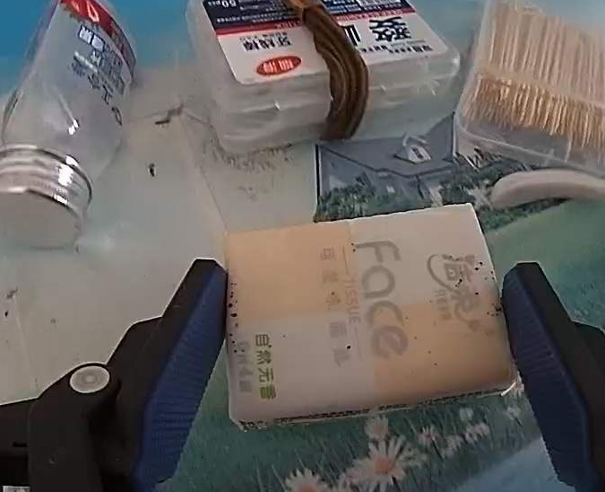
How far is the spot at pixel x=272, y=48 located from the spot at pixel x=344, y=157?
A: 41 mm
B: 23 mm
A
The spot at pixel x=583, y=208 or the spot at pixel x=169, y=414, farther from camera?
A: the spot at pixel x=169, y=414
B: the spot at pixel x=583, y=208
B
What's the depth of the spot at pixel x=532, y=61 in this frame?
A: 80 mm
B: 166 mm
B
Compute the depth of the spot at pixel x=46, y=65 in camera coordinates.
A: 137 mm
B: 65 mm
A
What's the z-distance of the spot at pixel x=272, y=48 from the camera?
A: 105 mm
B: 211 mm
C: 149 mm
C
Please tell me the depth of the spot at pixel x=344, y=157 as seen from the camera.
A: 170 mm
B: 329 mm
A
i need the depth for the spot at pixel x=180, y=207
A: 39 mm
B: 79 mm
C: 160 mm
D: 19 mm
C
